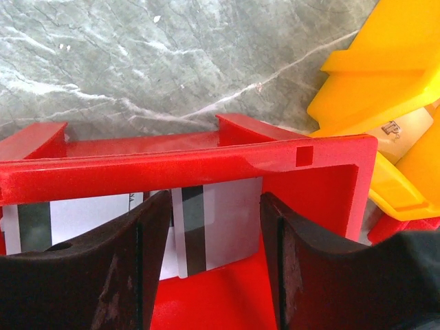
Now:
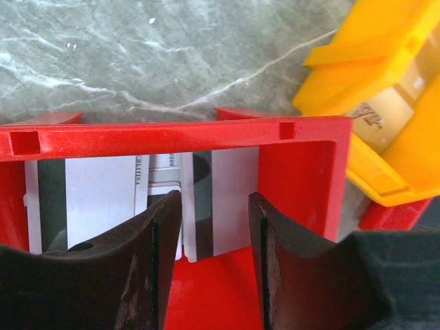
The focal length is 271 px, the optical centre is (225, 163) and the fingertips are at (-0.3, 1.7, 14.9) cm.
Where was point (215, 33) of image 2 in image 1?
[227, 33]
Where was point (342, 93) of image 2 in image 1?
[370, 108]
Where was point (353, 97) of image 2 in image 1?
[381, 114]
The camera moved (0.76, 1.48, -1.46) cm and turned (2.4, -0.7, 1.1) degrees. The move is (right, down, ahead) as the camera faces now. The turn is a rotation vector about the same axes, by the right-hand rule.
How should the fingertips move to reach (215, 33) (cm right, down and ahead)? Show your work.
Match in image 1: (227, 33)
Lens distortion: small
Corrected for the turn = (227, 33) rotated by (-2.4, 0.7, -1.1) degrees = (228, 47)
Shift in y = 47 - 33 = 14 px
Pixels from centre = 47 - 163 = -116 px
Depth = (focal length * move down - pixels from centre * move ahead) / shift = (271 * 1.48 - (-116) * (-1.46)) / 14 = (401.08 - 169.36) / 14 = 231.72 / 14 = 16.6 cm
Right of the camera = (x - centre x) * depth / focal length = (215 - 225) * 16.6 / 271 = -0.6 cm
Down from the camera = (y - centre y) * depth / focal length = (33 - 163) * 16.6 / 271 = -8.0 cm
Offset = (right, down, depth) - fingertips = (-0.6, -8.0, 16.6) - (-0.3, 1.7, 14.9) = (-0.3, -9.7, 1.7) cm
Between the fingers? no
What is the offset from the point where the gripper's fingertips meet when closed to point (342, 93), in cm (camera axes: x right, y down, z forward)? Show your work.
Match in image 1: (370, 108)
Lens distortion: small
Corrected for the turn = (370, 108) rotated by (-2.4, 0.7, -1.1) degrees = (372, 117)
Shift in x = 372 - 342 = 30 px
Pixels from centre = 372 - 225 = 147 px
Depth = (focal length * move right - pixels from centre * move ahead) / shift = (271 * 0.76 - 147 * (-1.46)) / 30 = (205.96 - (-214.62)) / 30 = 420.58 / 30 = 14.0 cm
Right of the camera = (x - centre x) * depth / focal length = (342 - 225) * 14.0 / 271 = 6.0 cm
Down from the camera = (y - centre y) * depth / focal length = (93 - 163) * 14.0 / 271 = -3.6 cm
Offset = (right, down, depth) - fingertips = (6.0, -3.6, 14.0) - (-0.3, 1.7, 14.9) = (6.3, -5.3, -0.9) cm
Between the fingers? no
